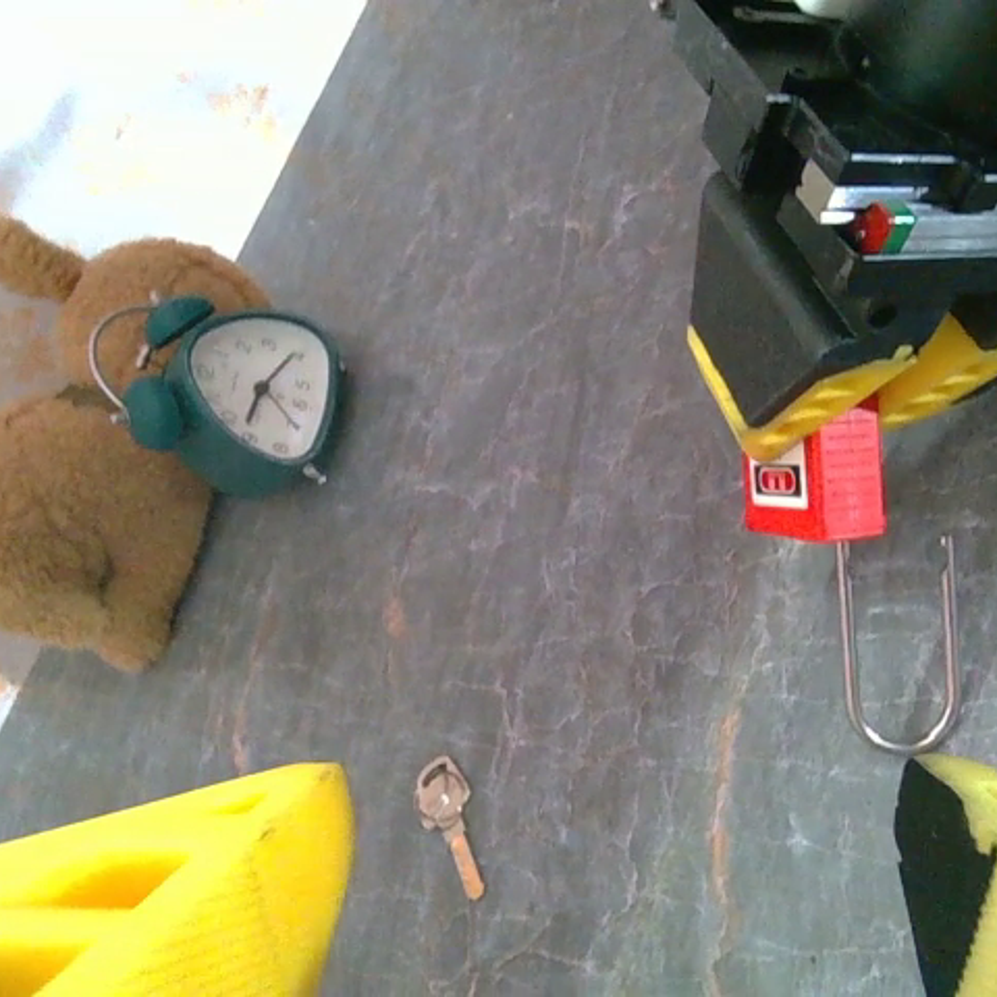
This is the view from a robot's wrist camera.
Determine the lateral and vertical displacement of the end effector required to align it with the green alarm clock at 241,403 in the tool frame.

Move the gripper 18.1 cm left and 5.8 cm down.

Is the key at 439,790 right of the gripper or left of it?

Left.

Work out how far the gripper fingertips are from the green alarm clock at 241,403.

I estimate 35.9 cm.

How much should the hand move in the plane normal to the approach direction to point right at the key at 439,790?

To line the gripper up with the key at 439,790 in its own frame, it should move 6.4 cm left and 15.7 cm down.

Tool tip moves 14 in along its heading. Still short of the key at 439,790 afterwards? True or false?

false

